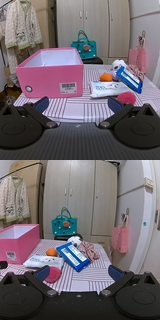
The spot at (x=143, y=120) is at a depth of 5.6 centimetres.
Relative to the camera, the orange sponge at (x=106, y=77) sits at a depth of 36.0 centimetres.
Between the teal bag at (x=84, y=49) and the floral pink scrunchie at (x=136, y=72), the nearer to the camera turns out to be the floral pink scrunchie.
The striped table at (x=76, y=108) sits 25.1 centimetres from the camera.
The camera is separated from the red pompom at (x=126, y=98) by 23.6 centimetres.
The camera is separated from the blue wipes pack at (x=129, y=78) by 33.0 centimetres.
